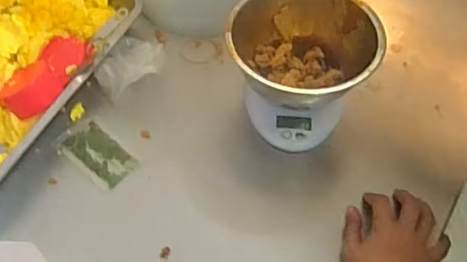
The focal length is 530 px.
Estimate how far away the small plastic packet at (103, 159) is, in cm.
65.5
